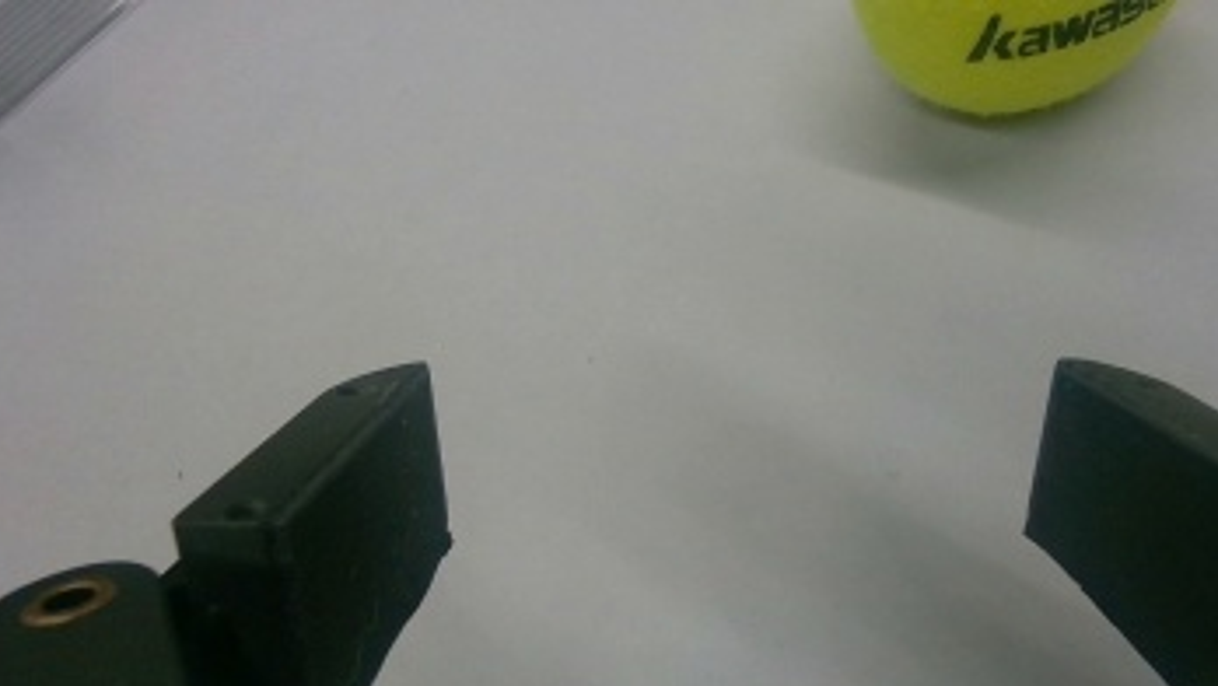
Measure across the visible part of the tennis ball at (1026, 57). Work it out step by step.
True size ≈ 4.7 cm
Endpoints: (880, 57), (1132, 57)
Size in pixels = 1132 - 880 = 252 px
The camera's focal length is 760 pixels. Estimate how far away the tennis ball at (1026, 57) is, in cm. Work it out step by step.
Distance = focal length × true size / size in pixels = 760 × 4.7 / 252 = 14.2 cm
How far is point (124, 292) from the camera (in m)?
0.238
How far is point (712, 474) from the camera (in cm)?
15.3
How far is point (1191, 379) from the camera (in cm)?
13.5
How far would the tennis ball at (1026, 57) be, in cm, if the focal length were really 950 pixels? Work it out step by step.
Distance = focal length × true size / size in pixels = 950 × 4.7 / 252 = 17.7 cm
